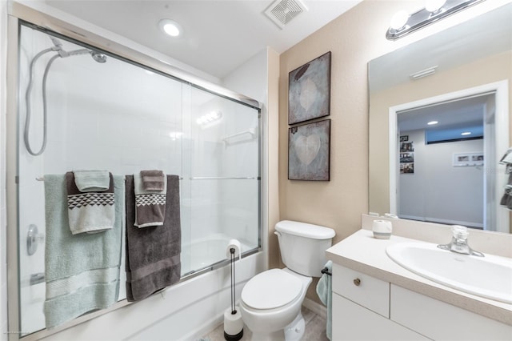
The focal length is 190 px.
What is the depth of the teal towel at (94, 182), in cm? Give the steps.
Edges: (74, 180), (110, 180)
Actual size ≈ 17.2 cm
Size in pixels = 110 - 74 = 36 px
Depth = focal length × actual size / size in pixels = 190 × 17.2 / 36 = 90.8 cm
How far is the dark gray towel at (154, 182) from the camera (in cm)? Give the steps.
Edges: (141, 180), (165, 180)
Actual size ≈ 14.5 cm
Size in pixels = 165 - 141 = 24 px
Depth = focal length × actual size / size in pixels = 190 × 14.5 / 24 = 114.8 cm
